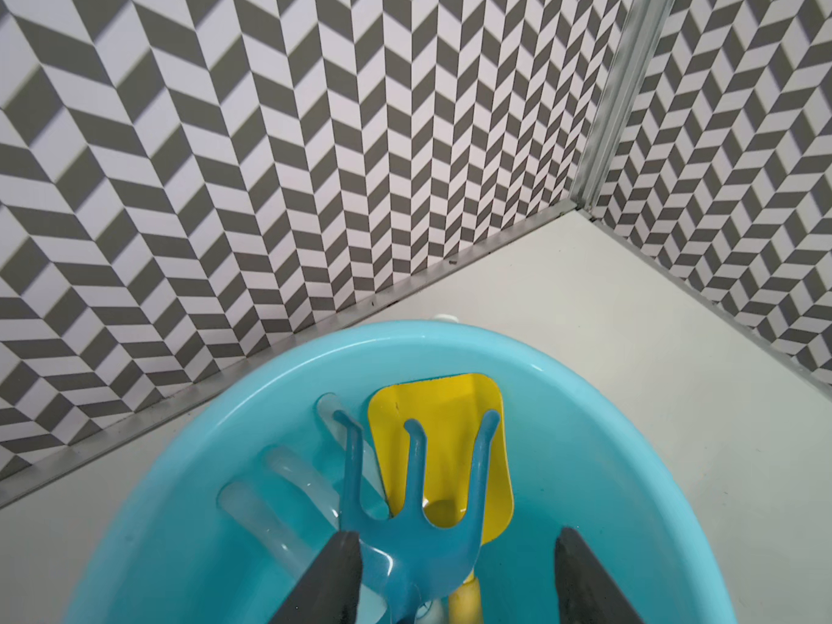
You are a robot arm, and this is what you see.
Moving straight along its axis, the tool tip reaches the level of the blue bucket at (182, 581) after 33 mm.
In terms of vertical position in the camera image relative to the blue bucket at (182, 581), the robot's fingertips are further up.
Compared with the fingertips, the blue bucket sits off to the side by 95 mm left.
